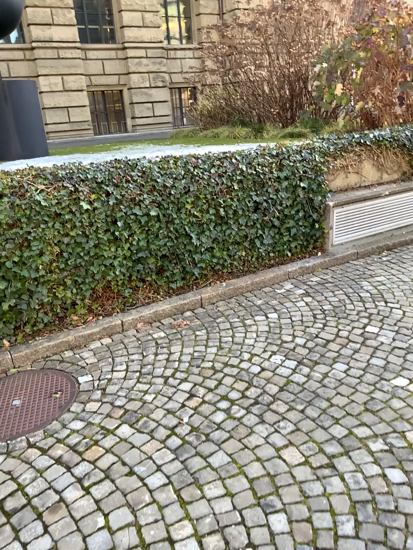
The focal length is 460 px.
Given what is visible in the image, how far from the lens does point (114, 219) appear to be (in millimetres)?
3648

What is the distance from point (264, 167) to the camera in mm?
4441

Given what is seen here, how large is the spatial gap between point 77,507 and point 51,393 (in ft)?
3.25

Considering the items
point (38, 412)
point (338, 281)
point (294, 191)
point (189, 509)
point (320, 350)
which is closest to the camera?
point (189, 509)

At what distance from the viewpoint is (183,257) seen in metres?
4.06

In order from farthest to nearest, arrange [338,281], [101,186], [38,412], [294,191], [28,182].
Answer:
[294,191], [338,281], [101,186], [28,182], [38,412]

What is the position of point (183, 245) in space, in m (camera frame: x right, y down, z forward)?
(-0.20, -0.21, 4.03)

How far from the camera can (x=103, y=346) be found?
133 inches

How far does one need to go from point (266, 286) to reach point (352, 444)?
2125mm

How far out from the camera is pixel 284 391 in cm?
271

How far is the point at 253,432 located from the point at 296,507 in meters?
0.51

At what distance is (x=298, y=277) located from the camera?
14.4 feet

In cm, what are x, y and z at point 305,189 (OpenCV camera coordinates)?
(103, -82, 470)

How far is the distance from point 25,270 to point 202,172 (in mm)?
1745

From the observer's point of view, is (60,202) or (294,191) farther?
(294,191)

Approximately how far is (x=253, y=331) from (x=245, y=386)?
2.39 ft

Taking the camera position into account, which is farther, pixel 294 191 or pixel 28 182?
pixel 294 191

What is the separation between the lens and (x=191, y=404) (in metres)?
2.65

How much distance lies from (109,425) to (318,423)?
1128 mm

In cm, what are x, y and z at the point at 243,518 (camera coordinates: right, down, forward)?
(15, 103, 188)

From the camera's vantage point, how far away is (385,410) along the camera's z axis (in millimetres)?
2477

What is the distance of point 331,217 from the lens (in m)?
4.88
